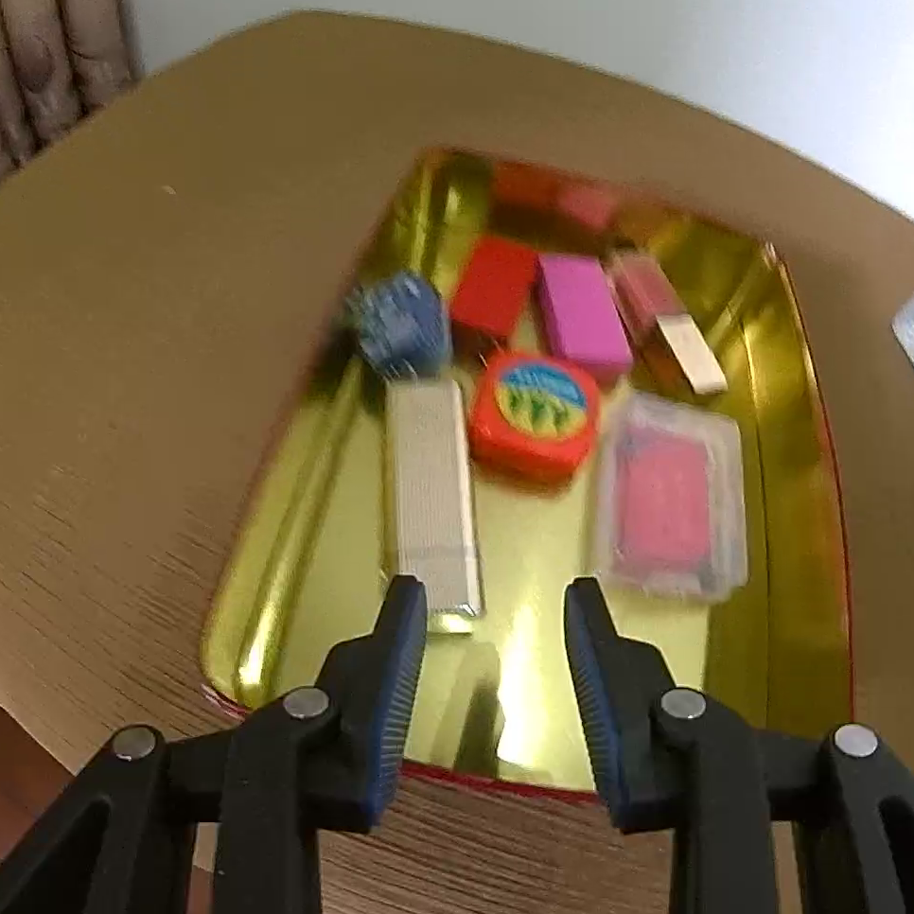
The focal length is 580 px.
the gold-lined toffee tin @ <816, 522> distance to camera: 186 mm
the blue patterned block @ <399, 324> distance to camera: 204 mm
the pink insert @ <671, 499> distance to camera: 201 mm
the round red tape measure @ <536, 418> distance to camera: 208 mm
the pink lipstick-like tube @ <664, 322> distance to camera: 247 mm
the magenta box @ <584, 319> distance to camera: 247 mm
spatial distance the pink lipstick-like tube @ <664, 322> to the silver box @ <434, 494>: 132 mm
